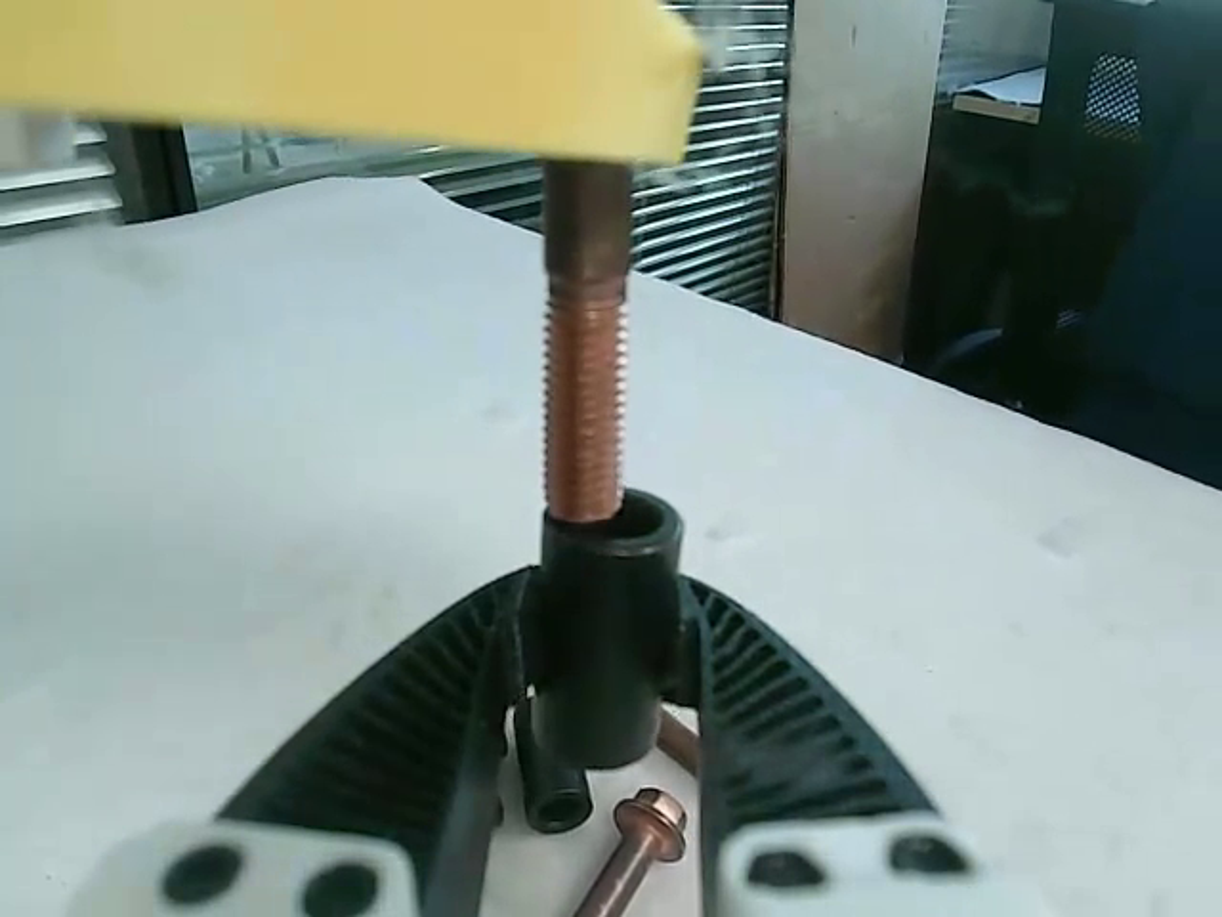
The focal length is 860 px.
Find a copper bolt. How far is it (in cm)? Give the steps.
Position in the image: (587, 195)
Edge pixels: (547, 341), (623, 341)
Span in the image = 623 - 547 = 76 px
Actual span: about 1.0 cm
Depth = focal length * actual span / span in the image = 860 * 1.0 / 76 = 11.3 cm
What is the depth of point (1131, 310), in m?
0.555
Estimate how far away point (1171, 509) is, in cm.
39.7
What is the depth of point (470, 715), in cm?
10.0
